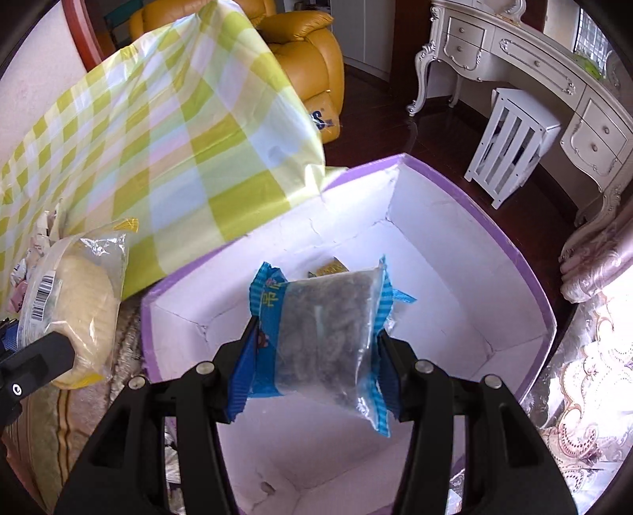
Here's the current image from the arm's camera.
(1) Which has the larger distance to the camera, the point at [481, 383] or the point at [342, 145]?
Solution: the point at [342, 145]
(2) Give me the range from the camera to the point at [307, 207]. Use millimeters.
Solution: 226 mm
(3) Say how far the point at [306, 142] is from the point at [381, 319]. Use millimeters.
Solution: 154 mm
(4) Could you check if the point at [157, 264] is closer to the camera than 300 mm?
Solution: yes
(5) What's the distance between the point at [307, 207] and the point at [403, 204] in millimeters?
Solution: 128 mm
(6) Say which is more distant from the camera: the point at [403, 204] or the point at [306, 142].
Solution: the point at [403, 204]
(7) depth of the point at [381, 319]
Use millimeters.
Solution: 95 mm
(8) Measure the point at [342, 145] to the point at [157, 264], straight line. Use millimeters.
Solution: 1131 mm
